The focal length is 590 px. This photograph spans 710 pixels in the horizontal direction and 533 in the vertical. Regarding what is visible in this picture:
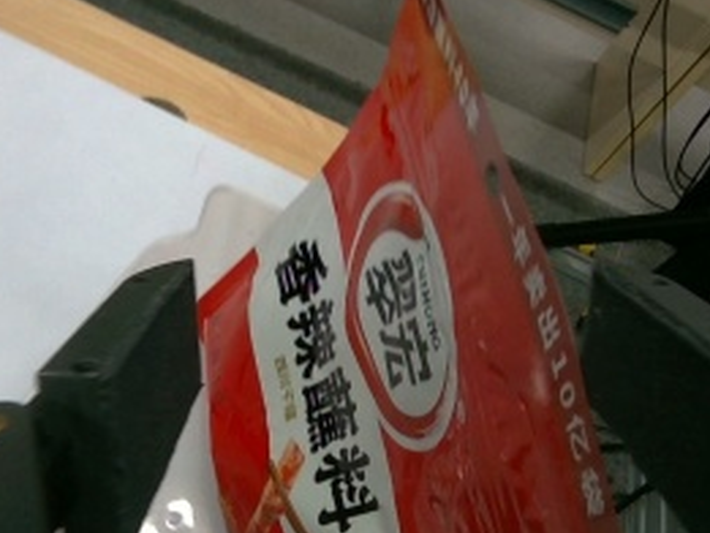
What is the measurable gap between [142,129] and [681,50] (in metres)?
1.233

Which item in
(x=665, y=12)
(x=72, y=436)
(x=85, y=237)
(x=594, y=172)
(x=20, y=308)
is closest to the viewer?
(x=72, y=436)

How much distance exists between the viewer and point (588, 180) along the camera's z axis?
1.512m

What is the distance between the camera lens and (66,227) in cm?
33.1

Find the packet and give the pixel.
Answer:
(444, 208)

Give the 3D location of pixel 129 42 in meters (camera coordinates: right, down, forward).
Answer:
(-0.179, -0.178, 0.459)

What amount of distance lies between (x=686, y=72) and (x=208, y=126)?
119.2 cm

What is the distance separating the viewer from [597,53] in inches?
74.33

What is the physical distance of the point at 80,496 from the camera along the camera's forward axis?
68 millimetres

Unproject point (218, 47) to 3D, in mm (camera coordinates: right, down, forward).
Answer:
(-328, -527, 1403)

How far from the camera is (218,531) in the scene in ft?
0.874

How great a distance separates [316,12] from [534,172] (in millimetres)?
724

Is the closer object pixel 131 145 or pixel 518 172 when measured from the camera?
pixel 131 145

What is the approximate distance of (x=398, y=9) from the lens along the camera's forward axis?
170.5 cm

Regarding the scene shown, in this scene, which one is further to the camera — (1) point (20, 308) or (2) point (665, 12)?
(2) point (665, 12)

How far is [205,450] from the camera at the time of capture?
28.4 cm

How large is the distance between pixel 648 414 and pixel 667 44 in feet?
4.561

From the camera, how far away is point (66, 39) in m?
0.439
